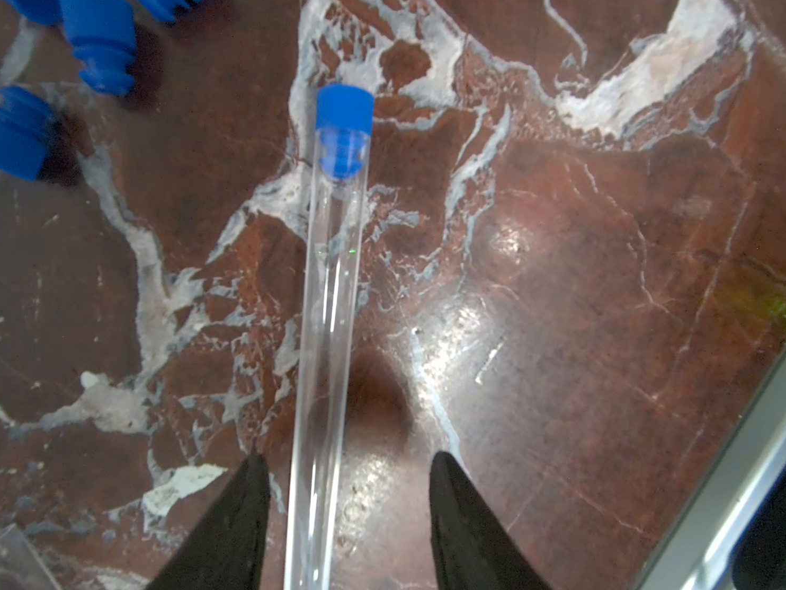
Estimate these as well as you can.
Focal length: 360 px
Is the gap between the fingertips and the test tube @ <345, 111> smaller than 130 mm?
Yes

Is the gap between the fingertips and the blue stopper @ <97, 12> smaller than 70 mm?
No

